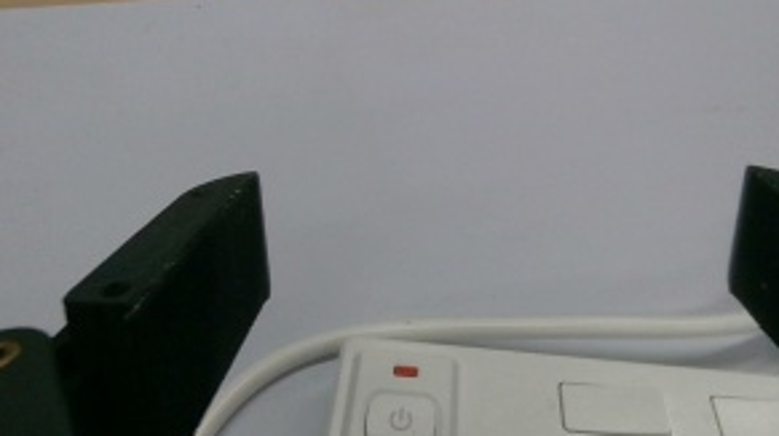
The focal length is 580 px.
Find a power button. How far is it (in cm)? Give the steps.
Position in the image: (402, 413)
Edge pixels: (365, 421), (435, 421)
Apparent size = 435 - 365 = 70 px
Actual size ≈ 1.8 cm
Distance from the camera = focal length · actual size / apparent size = 580 · 1.8 / 70 = 14.9 cm
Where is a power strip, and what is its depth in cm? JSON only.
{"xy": [461, 415], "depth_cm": 15.4}
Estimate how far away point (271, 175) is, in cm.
24.7
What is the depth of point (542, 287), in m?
0.219
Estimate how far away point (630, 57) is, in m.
0.349
